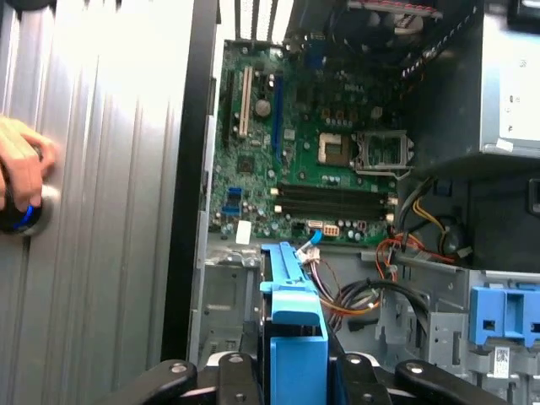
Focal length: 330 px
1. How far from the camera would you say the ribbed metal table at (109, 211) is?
42.1cm
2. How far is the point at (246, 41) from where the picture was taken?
42.5cm
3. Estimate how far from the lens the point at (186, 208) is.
25.3cm
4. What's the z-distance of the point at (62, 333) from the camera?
40.7cm
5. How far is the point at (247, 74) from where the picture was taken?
41.9cm
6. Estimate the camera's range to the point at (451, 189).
45.2cm
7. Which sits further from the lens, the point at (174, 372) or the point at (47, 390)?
The point at (47, 390)
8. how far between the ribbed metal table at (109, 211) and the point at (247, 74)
24.6cm
